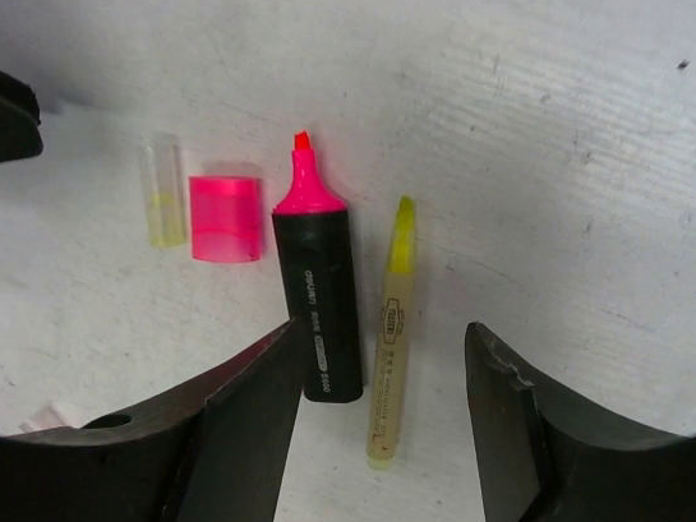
Grasp planning: width of the pink cap at (x=224, y=202), in metres? Number only.

0.026

What distance is the yellow highlighter at (x=397, y=285) from the camera at, in metres? Number only.

0.176

